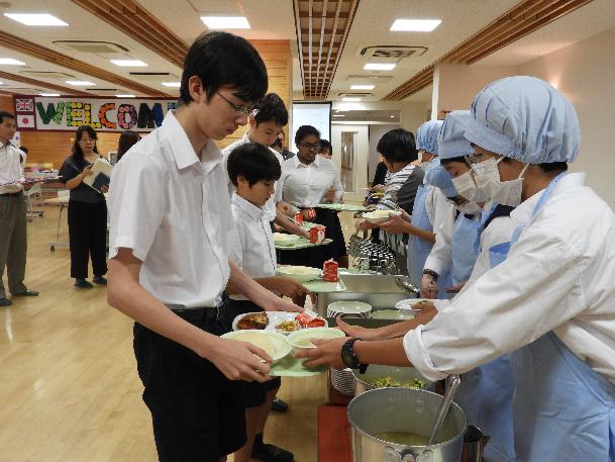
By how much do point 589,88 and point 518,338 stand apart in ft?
22.0

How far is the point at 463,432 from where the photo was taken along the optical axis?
3.23ft

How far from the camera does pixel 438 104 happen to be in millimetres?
8982

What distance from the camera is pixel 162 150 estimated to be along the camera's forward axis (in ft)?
3.60

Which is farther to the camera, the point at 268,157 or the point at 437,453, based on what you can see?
the point at 268,157

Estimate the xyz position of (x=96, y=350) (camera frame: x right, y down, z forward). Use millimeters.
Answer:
(-1581, 892, 3670)

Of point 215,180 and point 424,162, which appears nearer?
point 215,180

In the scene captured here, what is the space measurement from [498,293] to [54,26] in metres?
7.11

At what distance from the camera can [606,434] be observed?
0.95 metres

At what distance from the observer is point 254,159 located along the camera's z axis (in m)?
2.08

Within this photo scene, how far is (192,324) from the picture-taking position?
1.18 meters

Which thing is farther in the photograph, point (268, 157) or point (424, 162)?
point (424, 162)

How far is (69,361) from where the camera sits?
3.47 metres

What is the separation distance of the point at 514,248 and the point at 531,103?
1.14ft

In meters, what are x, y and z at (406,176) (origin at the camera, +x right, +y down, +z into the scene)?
(0.74, -0.41, 3.68)

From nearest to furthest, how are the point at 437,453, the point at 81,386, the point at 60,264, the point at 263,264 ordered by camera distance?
the point at 437,453 < the point at 263,264 < the point at 81,386 < the point at 60,264

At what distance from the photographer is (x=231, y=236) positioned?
143 cm

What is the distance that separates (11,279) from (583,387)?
5.25m

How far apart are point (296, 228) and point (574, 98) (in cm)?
550

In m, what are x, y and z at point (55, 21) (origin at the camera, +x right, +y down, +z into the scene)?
(-3.16, -2.62, 6.13)

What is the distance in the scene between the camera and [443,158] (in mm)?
1971

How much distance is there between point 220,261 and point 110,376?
8.07 feet

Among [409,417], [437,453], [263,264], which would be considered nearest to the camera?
[437,453]
